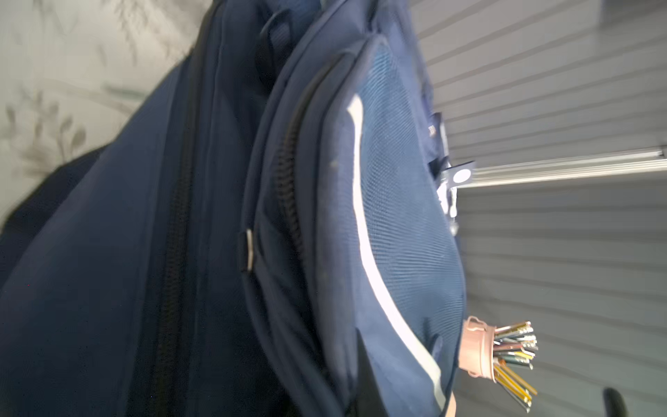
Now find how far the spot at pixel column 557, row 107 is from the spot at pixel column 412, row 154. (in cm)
54.6
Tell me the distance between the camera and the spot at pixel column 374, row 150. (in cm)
11.4
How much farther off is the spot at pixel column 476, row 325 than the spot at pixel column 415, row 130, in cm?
33.7
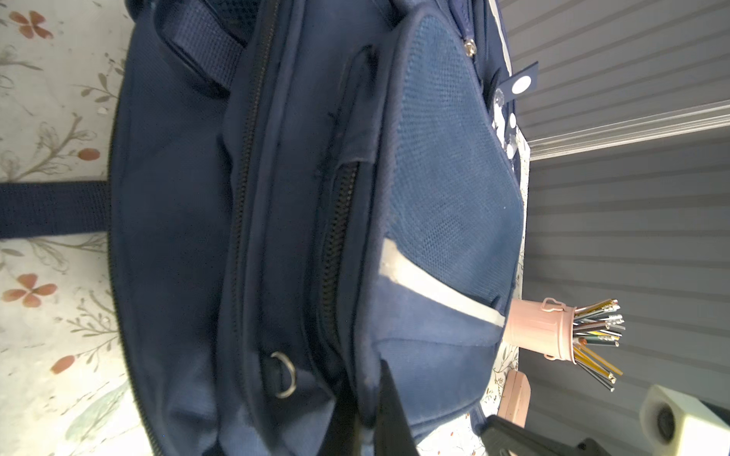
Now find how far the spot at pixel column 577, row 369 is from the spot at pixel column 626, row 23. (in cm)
62.0
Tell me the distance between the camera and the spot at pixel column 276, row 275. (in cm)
9.0
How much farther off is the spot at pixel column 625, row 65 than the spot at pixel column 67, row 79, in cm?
34.5
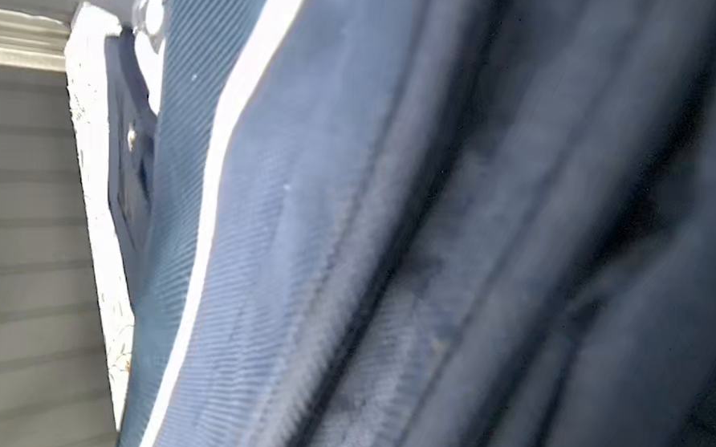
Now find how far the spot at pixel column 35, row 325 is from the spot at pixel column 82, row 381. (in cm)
8.9
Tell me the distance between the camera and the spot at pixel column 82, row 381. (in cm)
70.6
